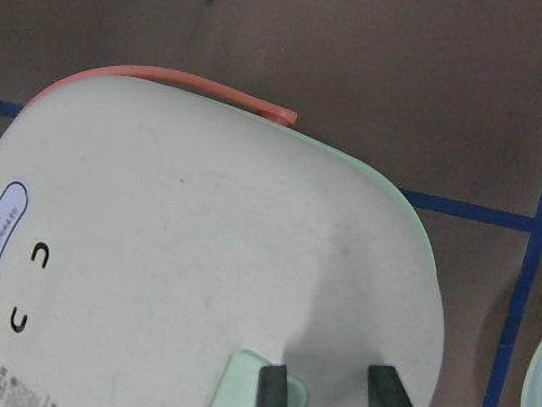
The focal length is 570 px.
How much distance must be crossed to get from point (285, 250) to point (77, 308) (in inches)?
3.35

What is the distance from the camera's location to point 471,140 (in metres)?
0.379

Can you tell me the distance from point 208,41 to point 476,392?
1.002ft

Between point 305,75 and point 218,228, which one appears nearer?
point 218,228

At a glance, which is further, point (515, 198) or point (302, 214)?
point (515, 198)

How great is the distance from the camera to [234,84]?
1.288 feet

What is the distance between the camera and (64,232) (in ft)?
0.730

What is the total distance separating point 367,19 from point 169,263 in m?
0.245

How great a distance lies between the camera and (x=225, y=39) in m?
0.389

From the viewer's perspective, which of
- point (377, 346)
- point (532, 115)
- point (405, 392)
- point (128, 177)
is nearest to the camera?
point (405, 392)

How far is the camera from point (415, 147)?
1.258ft

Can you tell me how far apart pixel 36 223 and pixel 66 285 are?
0.029m

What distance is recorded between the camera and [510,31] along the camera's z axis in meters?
0.367

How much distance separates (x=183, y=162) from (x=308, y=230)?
0.174 feet

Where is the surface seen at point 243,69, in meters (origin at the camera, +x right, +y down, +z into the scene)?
(-0.019, -0.092, 0.391)

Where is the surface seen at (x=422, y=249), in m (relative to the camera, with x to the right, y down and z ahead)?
(0.051, 0.015, 0.191)

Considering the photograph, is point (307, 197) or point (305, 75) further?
point (305, 75)

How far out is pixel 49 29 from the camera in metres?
0.402

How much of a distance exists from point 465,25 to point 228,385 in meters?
0.287

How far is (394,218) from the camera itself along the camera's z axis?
0.625 ft

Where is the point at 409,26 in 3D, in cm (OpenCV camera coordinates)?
(9.2, -11.7, 37.4)

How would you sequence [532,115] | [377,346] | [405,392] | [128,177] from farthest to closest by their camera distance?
[532,115], [128,177], [377,346], [405,392]

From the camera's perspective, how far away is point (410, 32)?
0.375 m
